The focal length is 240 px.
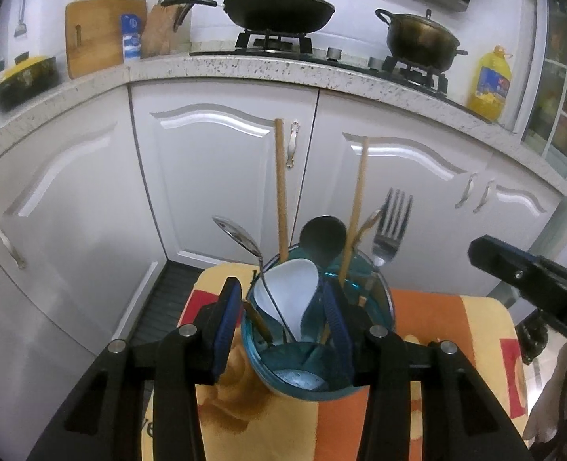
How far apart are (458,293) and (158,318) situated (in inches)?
44.97

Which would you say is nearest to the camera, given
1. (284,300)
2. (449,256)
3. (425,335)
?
(284,300)

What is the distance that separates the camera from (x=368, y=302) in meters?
0.195

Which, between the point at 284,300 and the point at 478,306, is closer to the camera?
the point at 284,300

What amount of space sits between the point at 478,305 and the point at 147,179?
0.868 metres

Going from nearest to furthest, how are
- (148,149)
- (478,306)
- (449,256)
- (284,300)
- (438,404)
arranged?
(438,404), (284,300), (478,306), (148,149), (449,256)

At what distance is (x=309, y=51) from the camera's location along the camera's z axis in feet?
1.914

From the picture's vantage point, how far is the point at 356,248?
0.637 ft

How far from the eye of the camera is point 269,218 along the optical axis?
0.655 meters

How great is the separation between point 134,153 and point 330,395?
67.7 cm

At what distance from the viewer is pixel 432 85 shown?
21.86 inches

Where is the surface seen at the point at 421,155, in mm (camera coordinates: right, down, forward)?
(307, -166, 463)

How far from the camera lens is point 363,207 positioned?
22.93 inches

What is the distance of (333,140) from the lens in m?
0.482

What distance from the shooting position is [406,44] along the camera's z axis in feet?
1.555

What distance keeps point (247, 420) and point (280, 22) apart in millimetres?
804

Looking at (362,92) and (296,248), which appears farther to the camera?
(362,92)

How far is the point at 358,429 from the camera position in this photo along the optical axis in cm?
19.7

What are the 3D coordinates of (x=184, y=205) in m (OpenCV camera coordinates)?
(-0.289, -0.073, 0.672)

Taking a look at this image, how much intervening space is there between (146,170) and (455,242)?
932mm

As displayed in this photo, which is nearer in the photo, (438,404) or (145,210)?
(438,404)

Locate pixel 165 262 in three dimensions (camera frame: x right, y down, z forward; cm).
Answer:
(-46.0, 12.6, 86.6)

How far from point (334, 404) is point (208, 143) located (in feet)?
1.818
